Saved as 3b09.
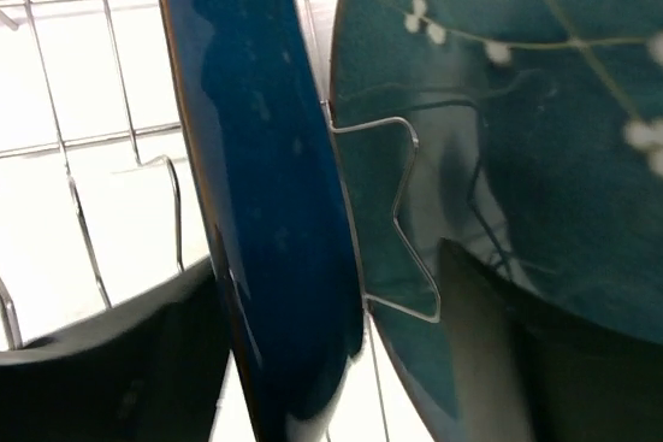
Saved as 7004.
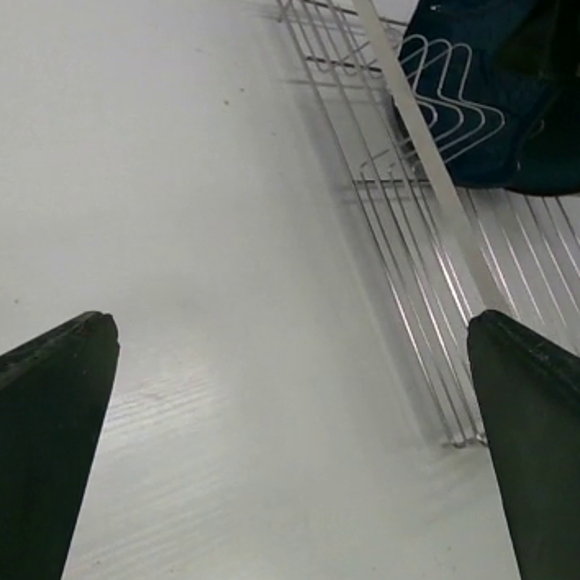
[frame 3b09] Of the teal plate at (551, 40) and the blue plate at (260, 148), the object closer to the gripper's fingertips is the blue plate.
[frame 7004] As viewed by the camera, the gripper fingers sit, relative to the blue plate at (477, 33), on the left.
